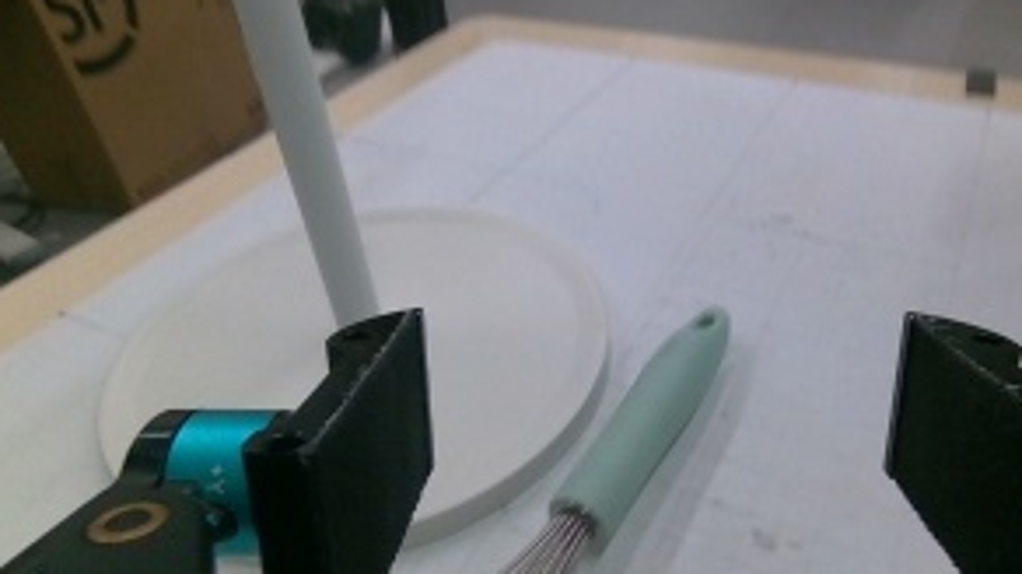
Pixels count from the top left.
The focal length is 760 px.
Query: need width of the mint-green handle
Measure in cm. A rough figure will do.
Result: 2 cm
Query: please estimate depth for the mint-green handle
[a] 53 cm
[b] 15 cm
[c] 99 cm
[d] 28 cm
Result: [d] 28 cm
